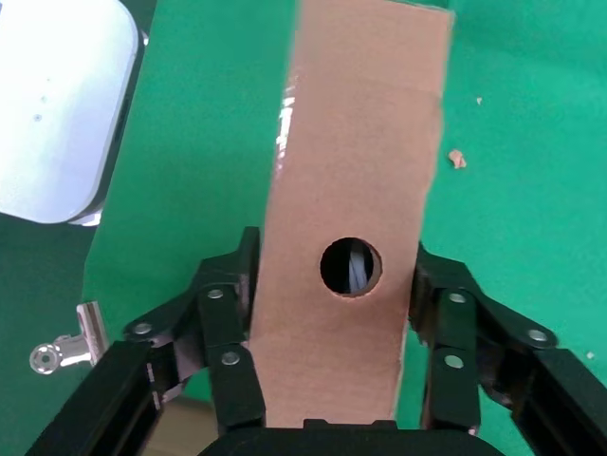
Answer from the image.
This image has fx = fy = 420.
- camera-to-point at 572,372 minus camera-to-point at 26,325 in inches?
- Approximately -40.8 inches.
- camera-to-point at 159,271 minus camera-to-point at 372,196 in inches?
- Approximately 9.4 inches.
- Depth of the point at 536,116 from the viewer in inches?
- Approximately 14.0 inches.
